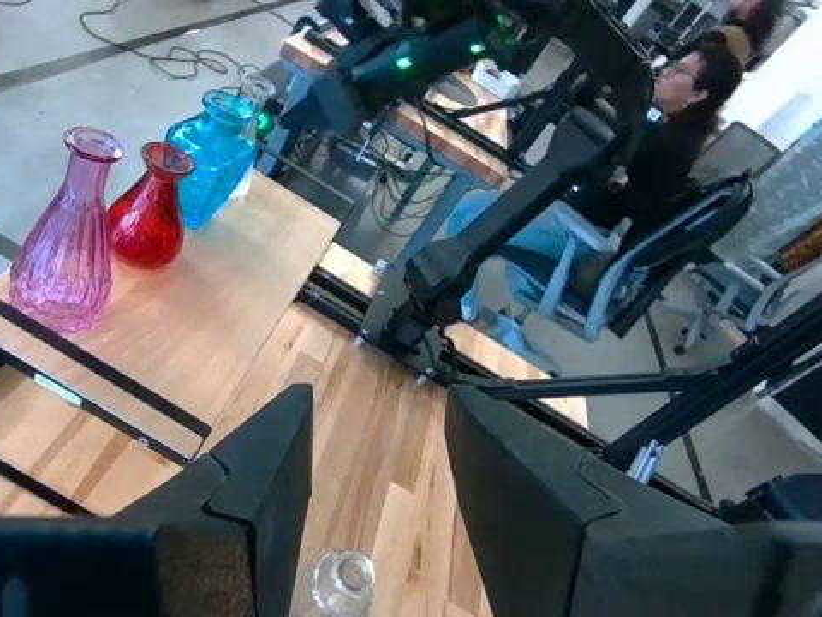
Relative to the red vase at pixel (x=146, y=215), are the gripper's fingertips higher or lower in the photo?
Lower

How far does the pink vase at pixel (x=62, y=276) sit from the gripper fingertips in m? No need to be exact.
Roughly 0.35 meters

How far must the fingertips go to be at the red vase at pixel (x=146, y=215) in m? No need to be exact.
Roughly 0.41 meters

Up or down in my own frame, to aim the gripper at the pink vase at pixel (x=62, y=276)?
Down

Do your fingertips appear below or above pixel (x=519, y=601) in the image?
Above

